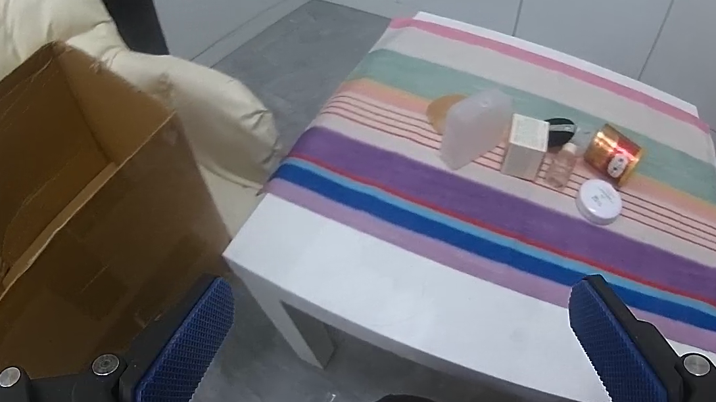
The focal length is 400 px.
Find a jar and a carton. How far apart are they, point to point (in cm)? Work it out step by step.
Jar: pixel (599, 202), depth ~ 41.6 cm
Carton: pixel (526, 144), depth ~ 42.0 cm
Difference in the image plane ~ 11.1 cm
Depth difference = 42.0 - 41.6 = 0.4 cm
Distance = sqrt(difference in the image plane**2 + depth difference**2) = sqrt(11.1**2 + 0.4**2) = 11.1 cm
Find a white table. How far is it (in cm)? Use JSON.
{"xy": [404, 297], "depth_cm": 35.7}
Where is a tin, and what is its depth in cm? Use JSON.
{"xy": [613, 154], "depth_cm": 42.9}
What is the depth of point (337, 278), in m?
0.366
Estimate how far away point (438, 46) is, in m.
0.629
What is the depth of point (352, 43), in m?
1.441
